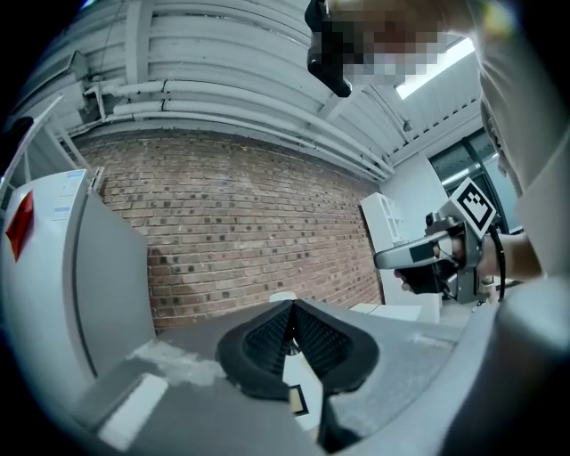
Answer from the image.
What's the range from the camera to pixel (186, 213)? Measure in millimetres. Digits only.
736
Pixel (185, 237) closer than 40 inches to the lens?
Yes
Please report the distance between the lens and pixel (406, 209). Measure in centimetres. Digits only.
186
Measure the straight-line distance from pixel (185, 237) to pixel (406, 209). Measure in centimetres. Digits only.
295
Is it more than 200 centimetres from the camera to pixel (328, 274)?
No
